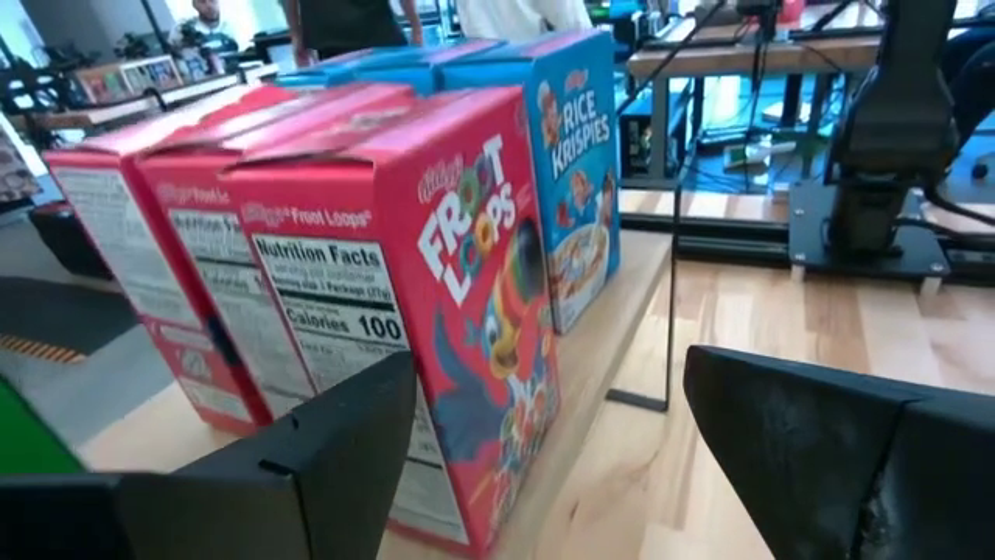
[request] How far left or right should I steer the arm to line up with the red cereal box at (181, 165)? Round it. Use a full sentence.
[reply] I need to move sideways to line up with the red cereal box at (181, 165), and the move is 9 cm to the left.
